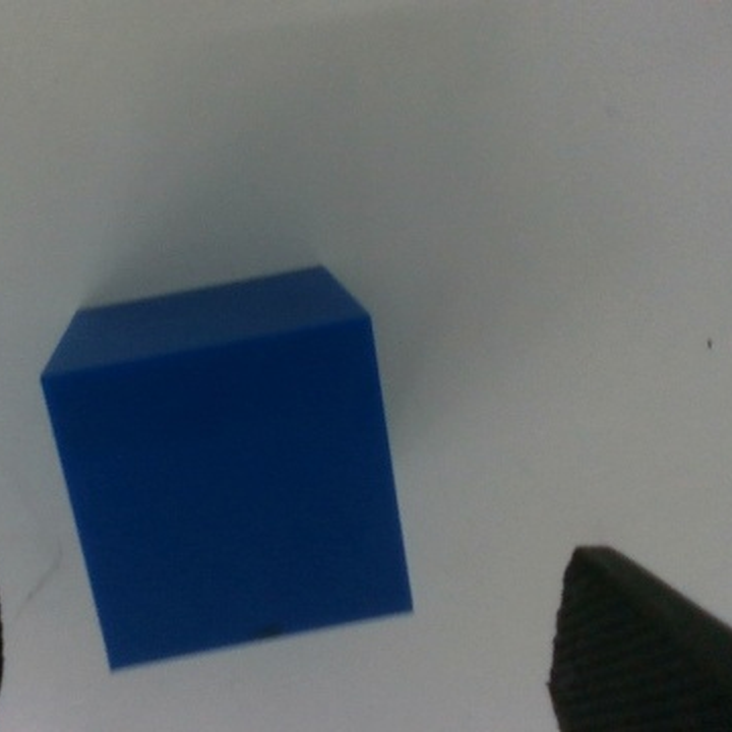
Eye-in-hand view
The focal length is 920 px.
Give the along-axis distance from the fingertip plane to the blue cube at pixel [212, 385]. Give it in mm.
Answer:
About 29 mm
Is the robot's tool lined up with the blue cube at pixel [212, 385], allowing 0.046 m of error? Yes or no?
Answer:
Yes
